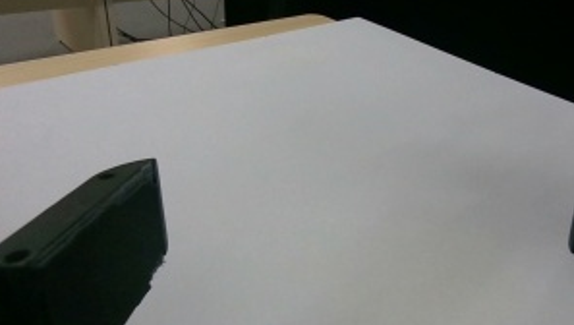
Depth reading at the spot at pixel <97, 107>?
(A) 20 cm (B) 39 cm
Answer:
B
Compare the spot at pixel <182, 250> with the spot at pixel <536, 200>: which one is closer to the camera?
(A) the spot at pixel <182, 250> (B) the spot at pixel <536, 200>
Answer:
A
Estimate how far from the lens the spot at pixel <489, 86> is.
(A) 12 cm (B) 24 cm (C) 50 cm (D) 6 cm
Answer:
C
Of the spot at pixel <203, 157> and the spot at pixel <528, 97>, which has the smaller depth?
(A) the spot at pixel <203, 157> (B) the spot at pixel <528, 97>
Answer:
A
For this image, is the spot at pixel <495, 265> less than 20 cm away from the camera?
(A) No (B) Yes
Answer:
A
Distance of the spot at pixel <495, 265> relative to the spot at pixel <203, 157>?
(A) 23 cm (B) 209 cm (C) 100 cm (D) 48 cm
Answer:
A
